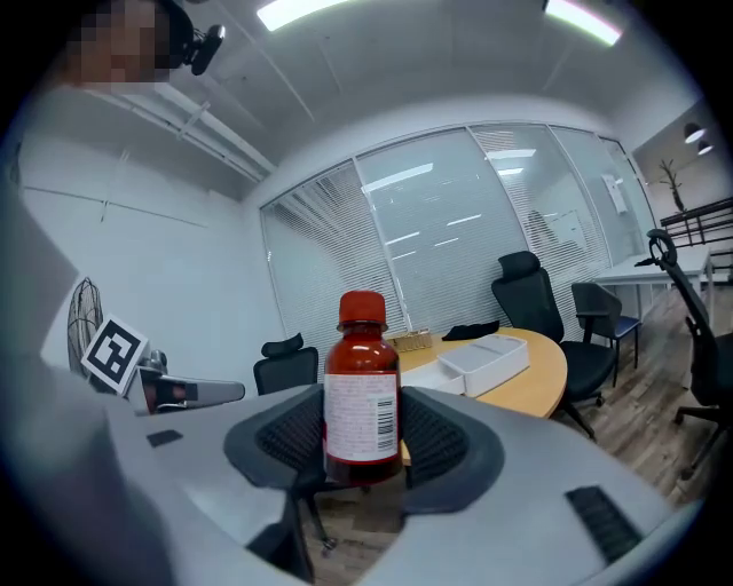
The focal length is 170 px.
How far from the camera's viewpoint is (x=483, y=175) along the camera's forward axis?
102.5 centimetres

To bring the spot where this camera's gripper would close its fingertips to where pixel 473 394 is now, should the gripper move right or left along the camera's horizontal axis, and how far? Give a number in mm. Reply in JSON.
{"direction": "right", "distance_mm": 292}

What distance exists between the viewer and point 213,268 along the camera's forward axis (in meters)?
1.085

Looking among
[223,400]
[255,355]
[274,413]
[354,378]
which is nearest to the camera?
[274,413]

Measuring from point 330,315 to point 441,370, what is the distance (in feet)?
3.168

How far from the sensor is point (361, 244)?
127.2cm

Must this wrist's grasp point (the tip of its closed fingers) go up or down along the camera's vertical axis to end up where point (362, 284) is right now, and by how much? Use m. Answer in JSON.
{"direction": "up", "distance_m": 0.149}

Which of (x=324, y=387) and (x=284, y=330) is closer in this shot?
(x=324, y=387)

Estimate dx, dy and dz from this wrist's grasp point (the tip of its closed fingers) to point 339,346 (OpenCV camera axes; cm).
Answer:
(-1.0, -2.3, -0.5)

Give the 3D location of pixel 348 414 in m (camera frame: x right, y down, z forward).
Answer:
(-0.010, 0.065, 0.085)

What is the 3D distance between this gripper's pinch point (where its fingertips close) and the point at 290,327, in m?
1.495

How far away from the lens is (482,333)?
80.4cm

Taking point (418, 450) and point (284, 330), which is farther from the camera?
point (284, 330)

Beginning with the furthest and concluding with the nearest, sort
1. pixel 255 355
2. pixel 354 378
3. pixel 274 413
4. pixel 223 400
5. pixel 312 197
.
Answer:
1. pixel 312 197
2. pixel 255 355
3. pixel 223 400
4. pixel 354 378
5. pixel 274 413

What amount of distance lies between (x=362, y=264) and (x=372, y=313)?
119.8 cm

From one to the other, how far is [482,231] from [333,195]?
1.195 metres

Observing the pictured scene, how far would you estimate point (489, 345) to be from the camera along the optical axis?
1.663ft

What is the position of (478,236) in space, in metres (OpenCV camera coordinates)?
(0.787, -0.434, 1.070)

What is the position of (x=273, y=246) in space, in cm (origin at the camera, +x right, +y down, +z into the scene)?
(-87.0, -46.9, 144.8)

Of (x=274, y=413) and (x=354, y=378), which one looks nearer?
(x=274, y=413)

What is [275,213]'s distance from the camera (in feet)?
4.714

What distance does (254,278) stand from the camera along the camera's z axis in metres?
1.441

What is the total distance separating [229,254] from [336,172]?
3.852 feet

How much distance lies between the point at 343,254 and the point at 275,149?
151.3 centimetres

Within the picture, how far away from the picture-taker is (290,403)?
0.074m

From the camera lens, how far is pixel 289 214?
4.603 feet

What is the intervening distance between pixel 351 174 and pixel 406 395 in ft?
5.276
